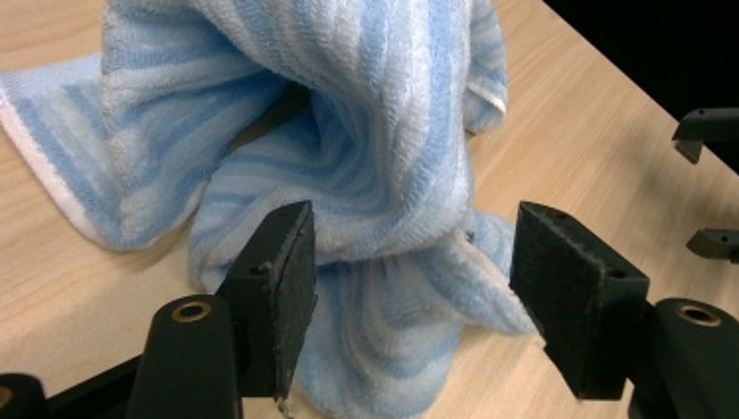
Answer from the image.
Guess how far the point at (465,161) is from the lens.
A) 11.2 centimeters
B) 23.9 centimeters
A)
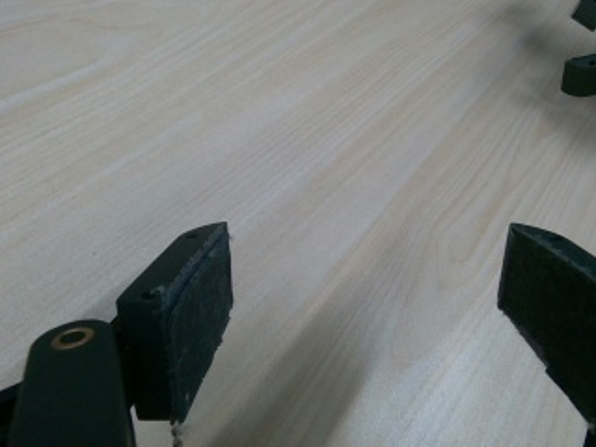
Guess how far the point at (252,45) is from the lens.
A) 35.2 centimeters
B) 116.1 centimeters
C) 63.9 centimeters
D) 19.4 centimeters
D)
